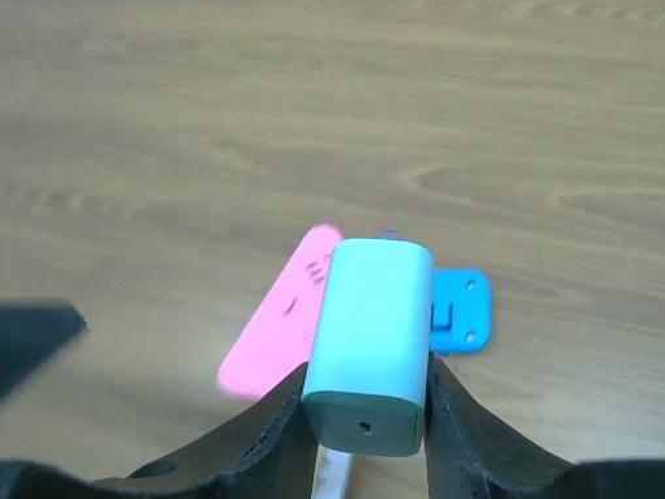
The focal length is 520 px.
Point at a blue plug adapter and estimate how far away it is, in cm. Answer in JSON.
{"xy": [365, 391], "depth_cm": 10.7}
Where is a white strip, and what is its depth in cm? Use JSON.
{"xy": [332, 470], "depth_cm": 31.8}
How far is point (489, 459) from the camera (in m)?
0.077
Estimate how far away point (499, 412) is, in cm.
34.1
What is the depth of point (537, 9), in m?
0.425
